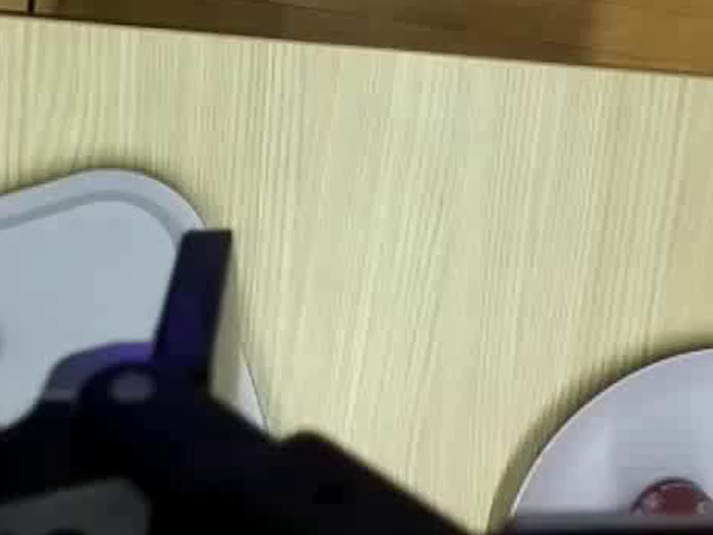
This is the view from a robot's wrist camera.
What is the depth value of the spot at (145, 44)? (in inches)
It's roughly 22.7 in from the lens.
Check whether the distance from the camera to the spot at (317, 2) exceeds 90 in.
nope
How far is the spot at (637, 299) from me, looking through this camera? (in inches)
About 26.9 in.
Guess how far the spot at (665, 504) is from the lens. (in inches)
It's roughly 28.1 in from the lens.
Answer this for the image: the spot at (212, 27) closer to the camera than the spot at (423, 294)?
nope
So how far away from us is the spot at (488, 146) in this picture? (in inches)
Depth: 24.9 in.
